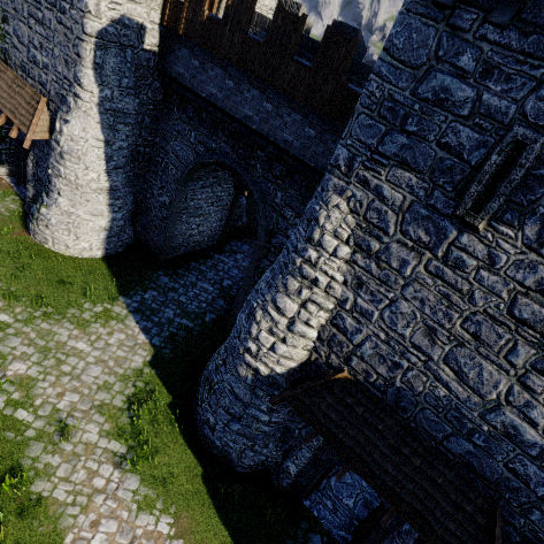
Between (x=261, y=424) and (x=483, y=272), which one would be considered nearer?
(x=483, y=272)

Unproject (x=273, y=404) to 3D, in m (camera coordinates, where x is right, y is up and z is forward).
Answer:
(0.08, -3.42, 9.96)

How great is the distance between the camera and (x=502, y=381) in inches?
286

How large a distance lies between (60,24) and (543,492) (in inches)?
766

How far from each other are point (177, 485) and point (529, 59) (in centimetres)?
1318

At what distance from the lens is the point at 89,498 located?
34.4ft

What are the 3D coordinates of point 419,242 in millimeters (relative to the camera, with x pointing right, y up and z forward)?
(3098, 641, 7456)

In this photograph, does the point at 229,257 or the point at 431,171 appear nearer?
the point at 431,171

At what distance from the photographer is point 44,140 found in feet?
52.6

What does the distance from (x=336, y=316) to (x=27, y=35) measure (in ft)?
53.6

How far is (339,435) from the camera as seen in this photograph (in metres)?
9.24

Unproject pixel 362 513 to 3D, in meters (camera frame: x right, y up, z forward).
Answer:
(3.01, -7.79, 12.43)

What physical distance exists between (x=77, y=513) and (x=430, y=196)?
37.6 ft

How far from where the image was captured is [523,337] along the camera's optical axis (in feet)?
22.2

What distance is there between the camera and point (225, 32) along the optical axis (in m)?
11.9

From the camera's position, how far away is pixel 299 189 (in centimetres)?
1273

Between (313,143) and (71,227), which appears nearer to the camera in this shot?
(313,143)

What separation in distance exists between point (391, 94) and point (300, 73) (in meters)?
4.74

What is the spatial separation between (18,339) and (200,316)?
6405 mm

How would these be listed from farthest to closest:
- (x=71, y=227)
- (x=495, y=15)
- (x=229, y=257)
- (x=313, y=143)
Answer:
(x=229, y=257), (x=71, y=227), (x=313, y=143), (x=495, y=15)

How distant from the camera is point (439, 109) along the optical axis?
649 centimetres

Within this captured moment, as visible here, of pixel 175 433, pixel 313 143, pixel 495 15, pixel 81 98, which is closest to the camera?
pixel 495 15

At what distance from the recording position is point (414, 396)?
8570 mm
